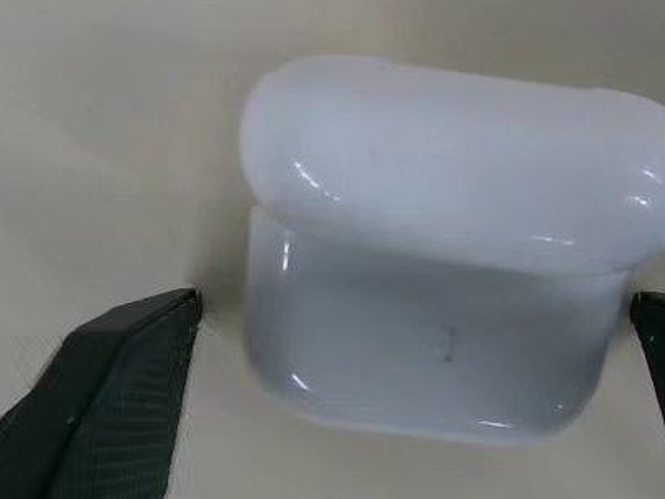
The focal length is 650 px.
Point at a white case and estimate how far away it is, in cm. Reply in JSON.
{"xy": [453, 249], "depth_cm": 7.3}
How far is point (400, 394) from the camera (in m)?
0.09
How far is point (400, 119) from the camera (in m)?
0.07
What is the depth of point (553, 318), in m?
0.08
